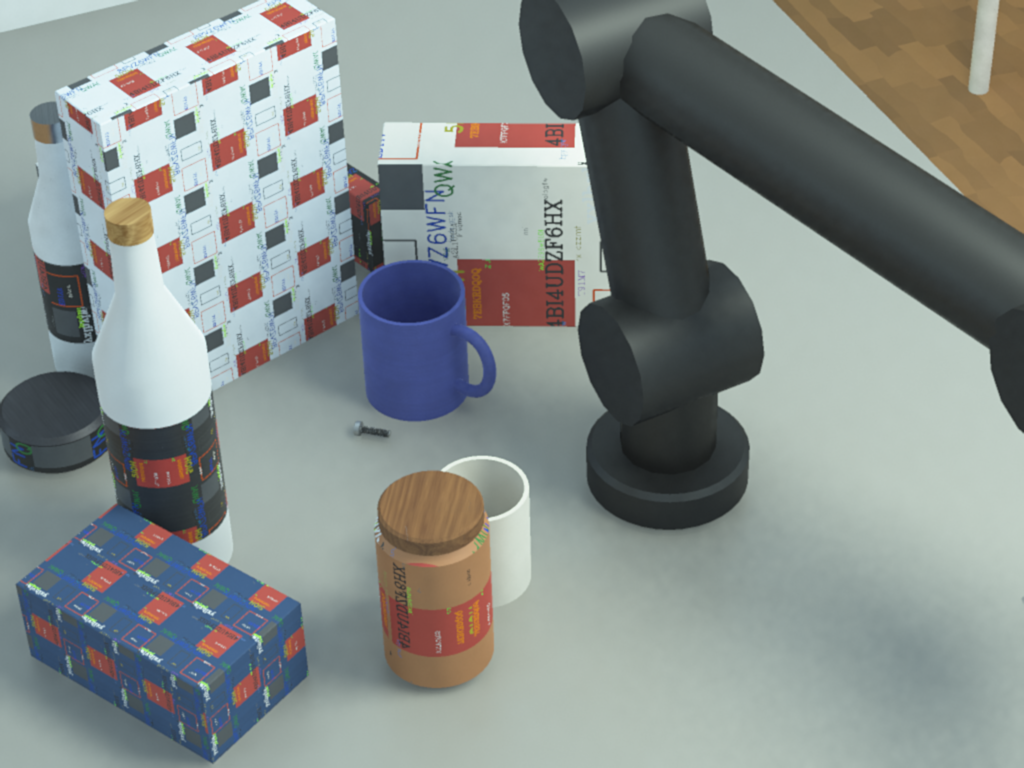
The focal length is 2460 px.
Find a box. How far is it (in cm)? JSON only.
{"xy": [164, 631], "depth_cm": 160.0}
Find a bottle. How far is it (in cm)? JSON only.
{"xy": [158, 394], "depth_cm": 161.6}
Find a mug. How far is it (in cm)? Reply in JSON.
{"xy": [420, 352], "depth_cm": 181.9}
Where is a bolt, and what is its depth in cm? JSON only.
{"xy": [369, 430], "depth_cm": 184.3}
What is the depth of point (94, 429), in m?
1.815
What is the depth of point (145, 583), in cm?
163.5
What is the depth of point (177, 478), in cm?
166.6
